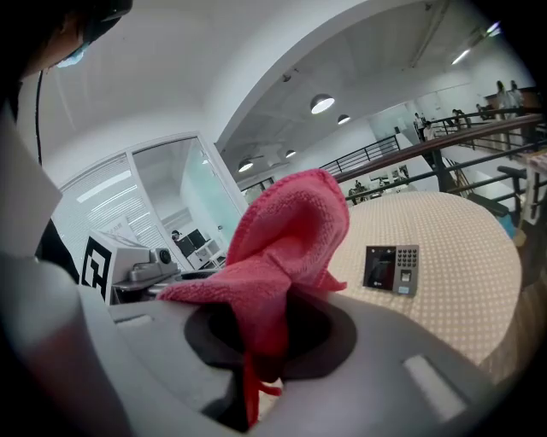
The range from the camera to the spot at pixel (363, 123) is 15.8 feet.
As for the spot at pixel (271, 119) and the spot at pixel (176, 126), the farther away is the spot at pixel (271, 119).
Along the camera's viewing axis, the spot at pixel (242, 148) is 17.0 feet out.
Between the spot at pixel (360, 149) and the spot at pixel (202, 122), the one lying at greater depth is the spot at pixel (360, 149).
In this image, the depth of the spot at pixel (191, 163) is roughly 6.2 feet.
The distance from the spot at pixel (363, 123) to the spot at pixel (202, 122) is 23.5 feet.
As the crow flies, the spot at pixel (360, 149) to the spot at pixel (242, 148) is 19.2 feet.
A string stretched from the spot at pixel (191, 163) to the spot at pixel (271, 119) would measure 13.4 feet.
